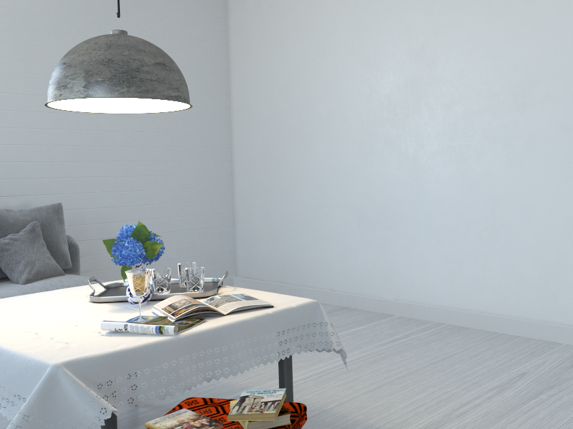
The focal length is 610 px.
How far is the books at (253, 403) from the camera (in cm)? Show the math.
Edge pixels: (231, 408), (281, 406)
Physical span ≈ 14.6 cm
Span in the image = sqrt((281 - 231)^2 + (408 - 406)^2) = 50 px
Depth = focal length * physical span / span in the image = 610 * 14.6 / 50 = 178.1 cm
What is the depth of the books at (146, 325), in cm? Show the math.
Edge pixels: (101, 322), (196, 325)
Physical span ≈ 35.4 cm
Span in the image = sqrt((196 - 101)^2 + (325 - 322)^2) = 95 px
Depth = focal length * physical span / span in the image = 610 * 35.4 / 95 = 227.3 cm
